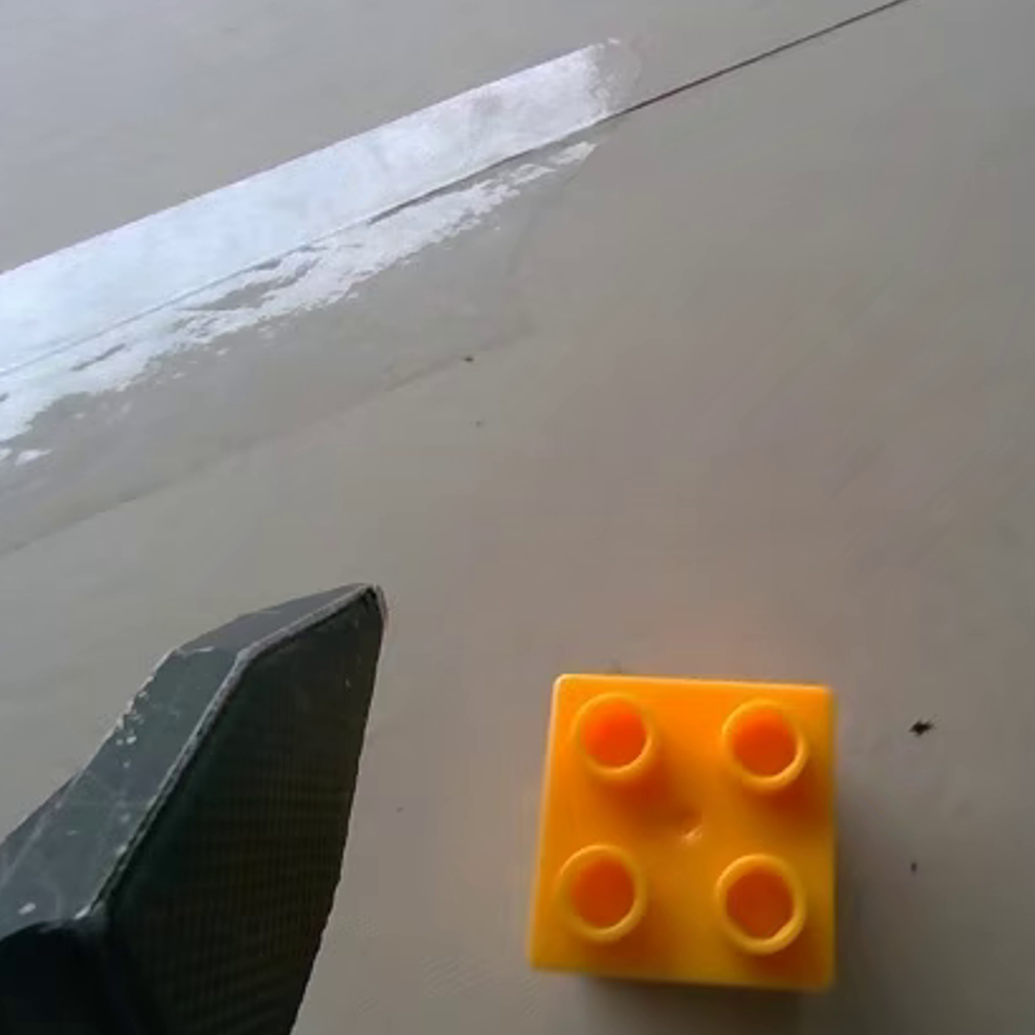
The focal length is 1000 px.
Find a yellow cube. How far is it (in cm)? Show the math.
Position in the image: (687, 829)
Endpoints: (680, 980), (696, 683)
Size in the image = sqrt((696 - 680)^2 + (980 - 683)^2) = 297 px
Actual size: about 3.1 cm
Depth = focal length * actual size / size in the image = 1000 * 3.1 / 297 = 10.4 cm
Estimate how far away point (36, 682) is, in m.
0.151
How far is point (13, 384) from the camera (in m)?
0.176
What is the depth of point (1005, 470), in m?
0.155
